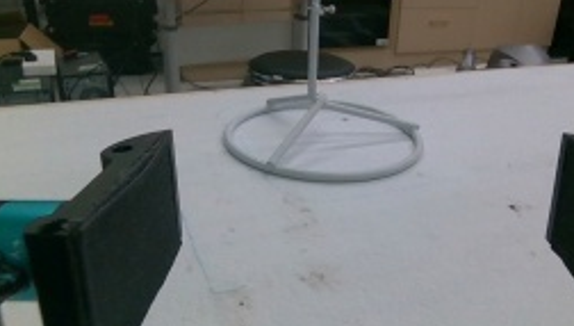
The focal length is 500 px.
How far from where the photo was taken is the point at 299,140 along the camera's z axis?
1.176 ft

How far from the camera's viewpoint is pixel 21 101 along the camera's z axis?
138.5 centimetres

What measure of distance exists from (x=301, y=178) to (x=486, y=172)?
12.1 centimetres

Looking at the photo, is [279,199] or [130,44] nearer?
[279,199]

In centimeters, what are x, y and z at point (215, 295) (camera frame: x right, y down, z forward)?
(-2.9, 5.4, 20.8)

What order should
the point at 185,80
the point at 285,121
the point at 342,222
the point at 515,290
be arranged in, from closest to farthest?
the point at 515,290 → the point at 342,222 → the point at 285,121 → the point at 185,80

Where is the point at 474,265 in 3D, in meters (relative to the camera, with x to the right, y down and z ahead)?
(0.087, 0.047, 0.226)

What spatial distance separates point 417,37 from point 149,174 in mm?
2492

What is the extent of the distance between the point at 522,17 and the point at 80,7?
233.6 centimetres

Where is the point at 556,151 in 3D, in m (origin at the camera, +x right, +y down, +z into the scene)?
(0.196, -0.008, 0.346)

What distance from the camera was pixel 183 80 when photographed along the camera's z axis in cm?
209.6

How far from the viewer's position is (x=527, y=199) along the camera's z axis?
282 millimetres

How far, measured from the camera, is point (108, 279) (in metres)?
0.070

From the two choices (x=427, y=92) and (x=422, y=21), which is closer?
(x=427, y=92)

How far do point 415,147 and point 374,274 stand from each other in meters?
0.150

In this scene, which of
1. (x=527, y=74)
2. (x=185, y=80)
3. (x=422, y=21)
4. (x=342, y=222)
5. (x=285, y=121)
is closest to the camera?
(x=342, y=222)

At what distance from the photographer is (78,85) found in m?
1.625

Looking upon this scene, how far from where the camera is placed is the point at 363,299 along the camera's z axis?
206 mm

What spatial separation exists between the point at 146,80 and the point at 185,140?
2314 mm

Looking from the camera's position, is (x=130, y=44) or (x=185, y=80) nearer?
(x=185, y=80)

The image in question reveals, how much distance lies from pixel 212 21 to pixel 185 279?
260.2cm

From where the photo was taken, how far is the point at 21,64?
1.576 metres

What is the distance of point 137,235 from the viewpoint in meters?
0.079
